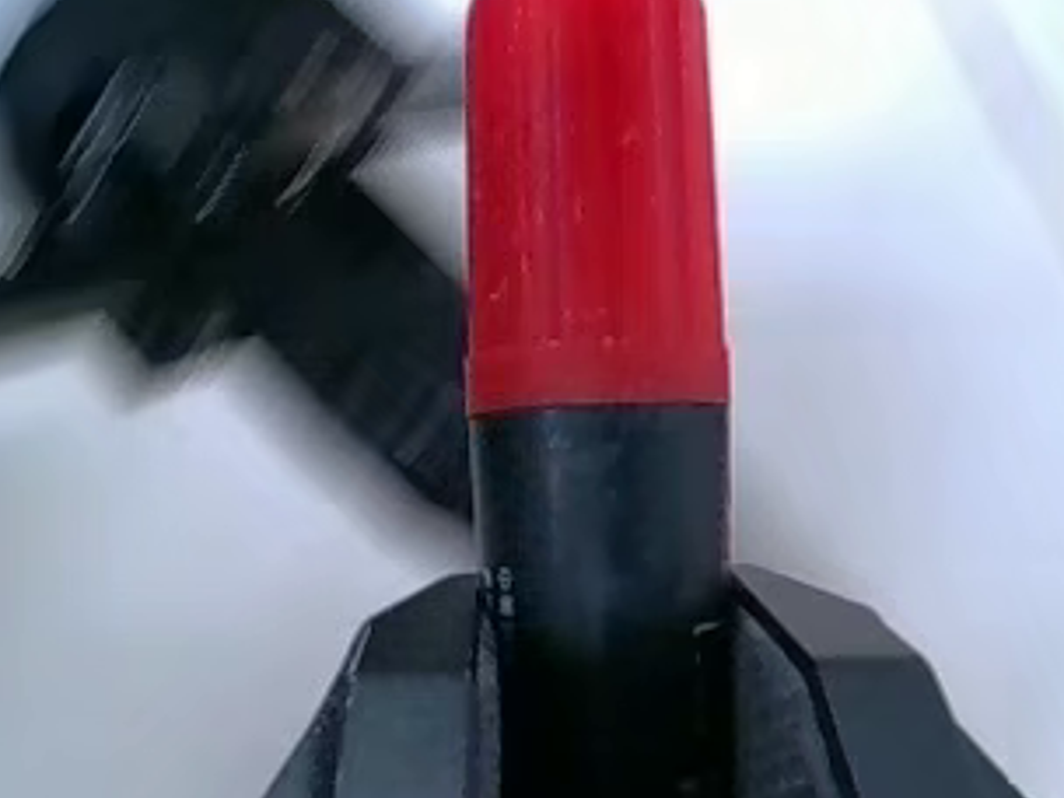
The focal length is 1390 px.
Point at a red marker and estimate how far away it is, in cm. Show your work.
Location: (596, 187)
Edges: (495, 636), (726, 627)
Size in the image = √((726 − 495)² + (636 − 627)²) = 231 px
True size ≈ 1.5 cm
Depth = focal length × true size / size in the image = 1390 × 1.5 / 231 = 9.0 cm
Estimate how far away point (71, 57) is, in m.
0.171
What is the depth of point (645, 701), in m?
0.090
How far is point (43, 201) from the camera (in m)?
0.176
